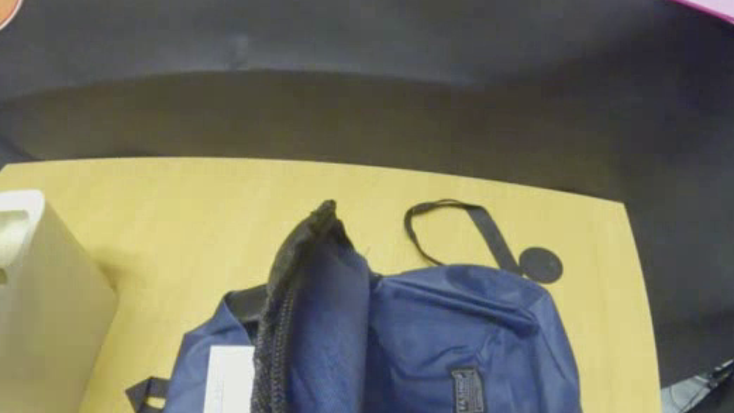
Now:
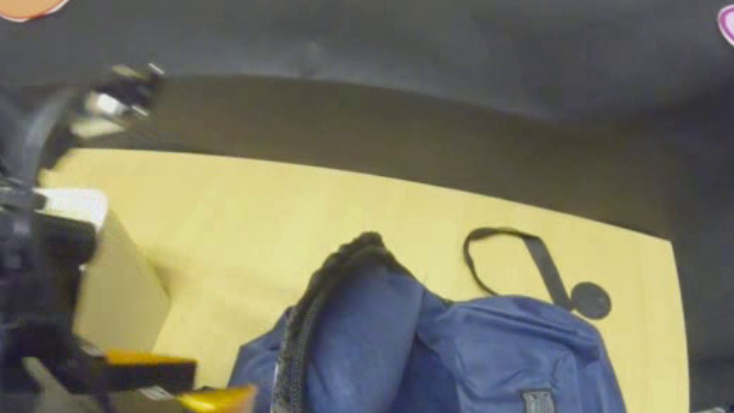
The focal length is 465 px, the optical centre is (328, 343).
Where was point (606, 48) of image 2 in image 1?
[521, 9]
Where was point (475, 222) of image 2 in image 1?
[415, 197]
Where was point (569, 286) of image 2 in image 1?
[517, 252]
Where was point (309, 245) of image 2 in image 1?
[253, 235]
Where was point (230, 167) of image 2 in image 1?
[175, 166]
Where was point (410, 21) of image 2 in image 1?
[326, 5]
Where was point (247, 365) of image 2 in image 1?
[190, 351]
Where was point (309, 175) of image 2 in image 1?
[250, 167]
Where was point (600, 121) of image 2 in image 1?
[527, 84]
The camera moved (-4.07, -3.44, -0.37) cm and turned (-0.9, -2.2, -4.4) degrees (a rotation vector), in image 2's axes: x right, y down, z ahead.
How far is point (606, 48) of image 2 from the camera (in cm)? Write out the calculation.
Same point in image 1: (521, 9)
Lens distortion: too large to triangulate
Depth ≈ 29.5 cm
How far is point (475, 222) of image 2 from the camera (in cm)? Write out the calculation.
Same point in image 1: (415, 197)
Lens distortion: too large to triangulate
Depth ≈ 57.9 cm
